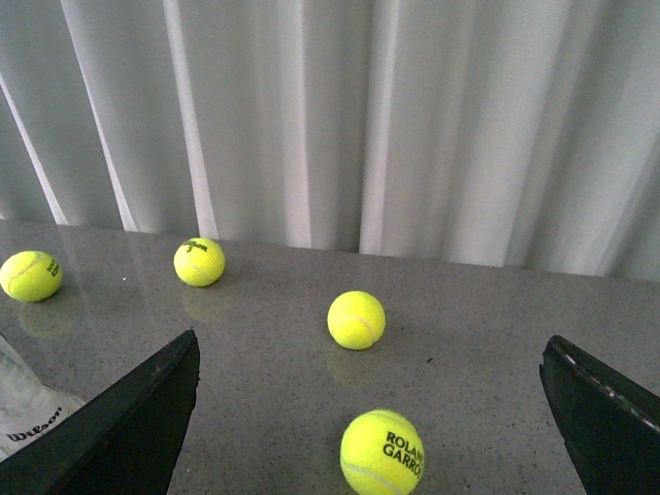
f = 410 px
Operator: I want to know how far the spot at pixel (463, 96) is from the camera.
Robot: Looks like 54.8 cm.
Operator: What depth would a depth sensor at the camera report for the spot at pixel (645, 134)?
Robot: Depth: 51.6 cm.
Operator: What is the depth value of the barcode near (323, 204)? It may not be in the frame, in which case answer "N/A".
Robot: N/A
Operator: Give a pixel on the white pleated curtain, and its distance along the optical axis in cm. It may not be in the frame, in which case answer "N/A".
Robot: (341, 112), 58.3 cm
